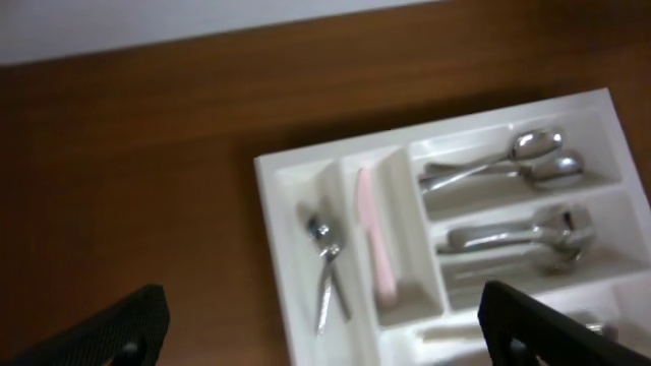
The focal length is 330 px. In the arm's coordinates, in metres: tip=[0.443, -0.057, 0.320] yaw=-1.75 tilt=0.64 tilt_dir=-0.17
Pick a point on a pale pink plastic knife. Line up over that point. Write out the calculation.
Pale pink plastic knife: at (382, 272)
Where the gripper would land: (325, 259)
Offset right in the picture: about 0.072 m
Offset up in the picture: about -0.016 m
Picture right, in the arm's axes = (cos(yaw), sin(yaw)) = (cos(-1.75), sin(-1.75)) = (-0.178, -0.984)
Picture up, in the arm's axes = (-sin(yaw), cos(yaw)) = (0.984, -0.178)
Move = offset right * picture right + offset up * picture up = 0.072 * (-0.178, -0.984) + (-0.016) * (0.984, -0.178) = (-0.029, -0.068) m
Target = tip + move = (0.443, -0.057) + (-0.029, -0.068) = (0.414, -0.125) m
Length of the move = sqrt((-0.029)^2 + (-0.068)^2) = 0.074 m
Lined up to begin with (within 0.02 m)? 0.074 >= 0.02, so no
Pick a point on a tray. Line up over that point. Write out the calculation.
Tray: at (308, 174)
Where the gripper would land: (325, 259)
Offset right in the picture: about -0.023 m
Offset up in the picture: about 0.106 m
Picture right, in the arm's axes = (cos(yaw), sin(yaw)) = (cos(-1.75), sin(-1.75)) = (-0.178, -0.984)
Picture up, in the arm's axes = (-sin(yaw), cos(yaw)) = (0.984, -0.178)
Move = offset right * picture right + offset up * picture up = -0.023 * (-0.178, -0.984) + 0.106 * (0.984, -0.178) = (0.108, 0.004) m
Target = tip + move = (0.443, -0.057) + (0.108, 0.004) = (0.551, -0.053) m
Length of the move = sqrt(0.108^2 + 0.004^2) = 0.108 m
Lined up to begin with (within 0.02 m)? 0.108 >= 0.02, so no
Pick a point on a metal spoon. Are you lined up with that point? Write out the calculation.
Metal spoon: at (536, 142)
Where the gripper would land: (325, 259)
Offset right in the picture: about 0.270 m
Offset up in the picture: about 0.151 m
Picture right, in the arm's axes = (cos(yaw), sin(yaw)) = (cos(-1.75), sin(-1.75)) = (-0.178, -0.984)
Picture up, in the arm's axes = (-sin(yaw), cos(yaw)) = (0.984, -0.178)
Move = offset right * picture right + offset up * picture up = 0.270 * (-0.178, -0.984) + 0.151 * (0.984, -0.178) = (0.101, -0.293) m
Target = tip + move = (0.443, -0.057) + (0.101, -0.293) = (0.544, -0.350) m
Length of the move = sqrt(0.101^2 + (-0.293)^2) = 0.310 m
Lined up (within 0.02 m)? 0.310 >= 0.02, so no
